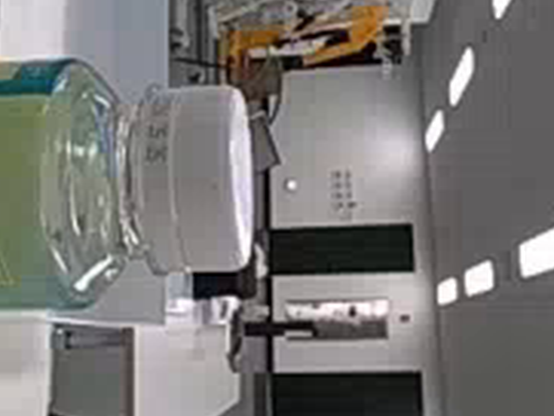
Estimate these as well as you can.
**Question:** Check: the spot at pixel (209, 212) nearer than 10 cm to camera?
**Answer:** no

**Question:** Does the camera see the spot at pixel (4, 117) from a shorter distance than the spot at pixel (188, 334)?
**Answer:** yes

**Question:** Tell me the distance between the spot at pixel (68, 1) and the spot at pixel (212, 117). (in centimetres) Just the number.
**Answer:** 42.9

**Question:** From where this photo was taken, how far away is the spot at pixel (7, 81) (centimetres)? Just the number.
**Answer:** 12.8

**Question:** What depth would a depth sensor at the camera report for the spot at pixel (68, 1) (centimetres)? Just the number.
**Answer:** 50.5

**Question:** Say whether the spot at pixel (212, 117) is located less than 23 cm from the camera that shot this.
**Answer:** yes

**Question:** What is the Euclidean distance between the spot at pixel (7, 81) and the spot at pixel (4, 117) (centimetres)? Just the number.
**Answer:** 1.0

